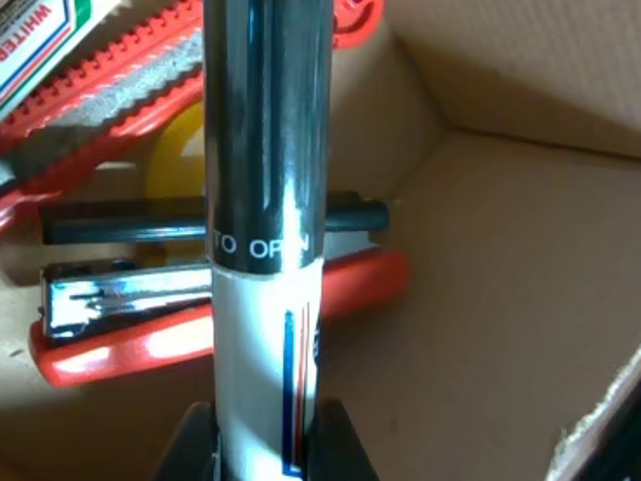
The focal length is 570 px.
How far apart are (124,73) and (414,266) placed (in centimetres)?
10.5

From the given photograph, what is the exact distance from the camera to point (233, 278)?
0.069m

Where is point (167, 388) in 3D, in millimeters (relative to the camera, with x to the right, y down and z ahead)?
(-50, 48, 180)

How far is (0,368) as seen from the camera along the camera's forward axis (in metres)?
0.147

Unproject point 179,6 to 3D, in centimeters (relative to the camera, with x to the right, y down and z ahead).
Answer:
(-3.6, -6.0, 14.0)

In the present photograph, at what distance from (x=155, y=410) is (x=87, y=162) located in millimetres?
88

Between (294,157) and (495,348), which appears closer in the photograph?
(294,157)

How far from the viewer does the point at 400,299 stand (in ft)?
0.587

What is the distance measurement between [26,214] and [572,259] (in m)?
0.141

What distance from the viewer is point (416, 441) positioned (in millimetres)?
146

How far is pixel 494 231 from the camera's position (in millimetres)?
176

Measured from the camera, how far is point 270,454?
0.254ft

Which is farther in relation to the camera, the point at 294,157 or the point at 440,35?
the point at 440,35

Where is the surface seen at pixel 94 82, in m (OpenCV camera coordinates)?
(-0.055, -0.039, 0.131)

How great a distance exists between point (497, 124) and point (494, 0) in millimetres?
51

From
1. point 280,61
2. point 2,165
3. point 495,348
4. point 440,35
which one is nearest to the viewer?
point 280,61

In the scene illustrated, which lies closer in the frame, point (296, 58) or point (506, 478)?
point (296, 58)

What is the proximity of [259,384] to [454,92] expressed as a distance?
0.490ft

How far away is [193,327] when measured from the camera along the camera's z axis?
0.135 meters

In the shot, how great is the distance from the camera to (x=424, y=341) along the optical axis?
165 millimetres

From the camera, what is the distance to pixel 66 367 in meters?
0.120

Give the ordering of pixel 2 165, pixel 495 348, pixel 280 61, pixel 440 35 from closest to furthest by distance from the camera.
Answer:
pixel 280 61
pixel 2 165
pixel 495 348
pixel 440 35

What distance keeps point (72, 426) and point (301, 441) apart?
0.382 feet
